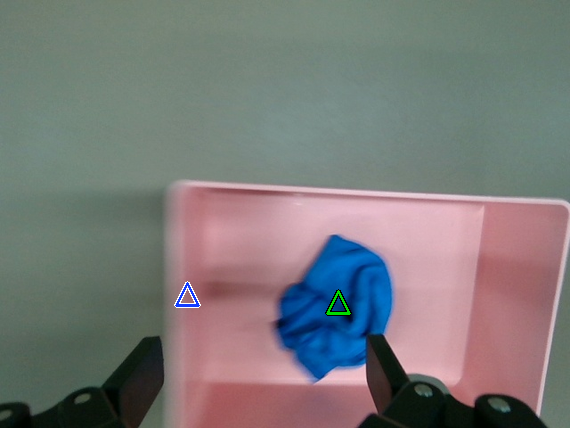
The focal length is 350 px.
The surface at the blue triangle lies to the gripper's left.
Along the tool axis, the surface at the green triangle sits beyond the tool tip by 178 mm.
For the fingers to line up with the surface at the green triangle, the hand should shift 65 mm to the right.
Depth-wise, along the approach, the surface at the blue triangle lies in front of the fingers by 140 mm.
